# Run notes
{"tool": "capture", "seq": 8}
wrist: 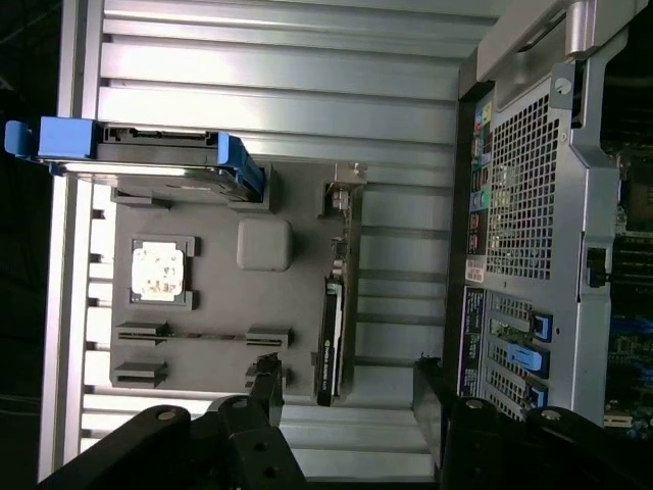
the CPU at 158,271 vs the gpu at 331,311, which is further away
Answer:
the CPU
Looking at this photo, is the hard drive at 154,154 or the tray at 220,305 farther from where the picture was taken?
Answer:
the tray
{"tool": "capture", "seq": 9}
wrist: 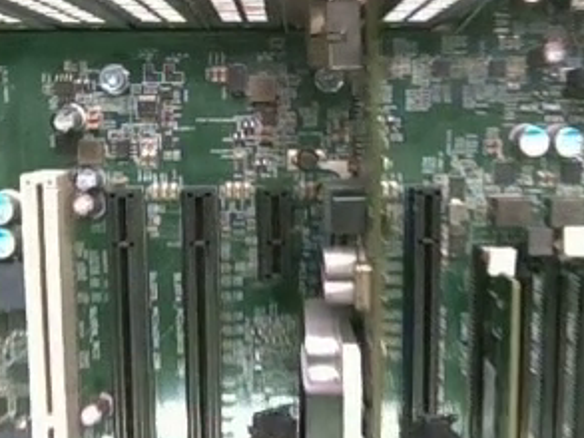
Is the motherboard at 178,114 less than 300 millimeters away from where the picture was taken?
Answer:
yes
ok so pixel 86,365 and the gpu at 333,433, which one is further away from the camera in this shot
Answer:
pixel 86,365
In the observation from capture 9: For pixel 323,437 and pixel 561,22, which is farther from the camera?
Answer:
pixel 561,22
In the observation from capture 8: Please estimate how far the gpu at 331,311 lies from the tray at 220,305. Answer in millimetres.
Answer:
122 millimeters
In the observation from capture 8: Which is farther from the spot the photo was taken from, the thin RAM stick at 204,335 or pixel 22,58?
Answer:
pixel 22,58
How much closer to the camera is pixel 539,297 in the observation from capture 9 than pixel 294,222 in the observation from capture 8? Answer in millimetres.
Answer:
140 millimeters
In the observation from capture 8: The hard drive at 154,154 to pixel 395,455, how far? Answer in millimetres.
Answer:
328 millimeters
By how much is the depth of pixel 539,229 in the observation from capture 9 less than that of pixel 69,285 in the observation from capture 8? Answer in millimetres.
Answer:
164 millimeters
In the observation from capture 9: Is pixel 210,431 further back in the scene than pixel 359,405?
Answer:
yes
